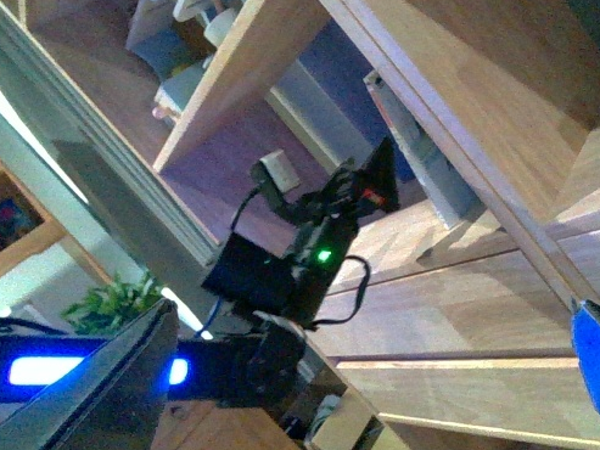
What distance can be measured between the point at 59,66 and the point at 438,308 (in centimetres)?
75.2

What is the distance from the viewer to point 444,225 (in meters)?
0.59

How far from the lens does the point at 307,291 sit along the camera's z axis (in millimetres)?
480

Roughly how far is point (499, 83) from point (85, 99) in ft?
2.36

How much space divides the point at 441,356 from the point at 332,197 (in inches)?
13.41

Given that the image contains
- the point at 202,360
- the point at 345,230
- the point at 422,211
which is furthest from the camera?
the point at 422,211

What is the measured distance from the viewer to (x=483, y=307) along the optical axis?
1.838 ft

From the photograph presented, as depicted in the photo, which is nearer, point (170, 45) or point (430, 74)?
point (430, 74)

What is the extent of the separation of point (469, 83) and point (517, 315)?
0.880 ft

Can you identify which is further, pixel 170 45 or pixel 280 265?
pixel 170 45

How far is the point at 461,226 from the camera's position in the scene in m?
0.56

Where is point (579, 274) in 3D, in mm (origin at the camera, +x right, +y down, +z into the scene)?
(258, 46, 430)

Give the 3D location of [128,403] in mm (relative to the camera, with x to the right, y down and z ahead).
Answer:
(-28, 30, 83)

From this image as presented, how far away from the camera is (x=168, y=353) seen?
9.8 cm

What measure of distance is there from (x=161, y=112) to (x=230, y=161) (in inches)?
6.97

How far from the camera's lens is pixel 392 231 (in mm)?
767

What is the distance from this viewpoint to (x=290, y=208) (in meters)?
0.54

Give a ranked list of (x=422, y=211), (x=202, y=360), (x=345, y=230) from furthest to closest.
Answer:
(x=422, y=211) → (x=345, y=230) → (x=202, y=360)

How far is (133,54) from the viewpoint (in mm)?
906

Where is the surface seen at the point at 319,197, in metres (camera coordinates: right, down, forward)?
(0.022, -0.030, 0.528)

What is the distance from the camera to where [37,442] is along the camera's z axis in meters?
0.07

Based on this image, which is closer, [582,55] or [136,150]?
[582,55]

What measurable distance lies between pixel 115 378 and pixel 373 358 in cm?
83.6
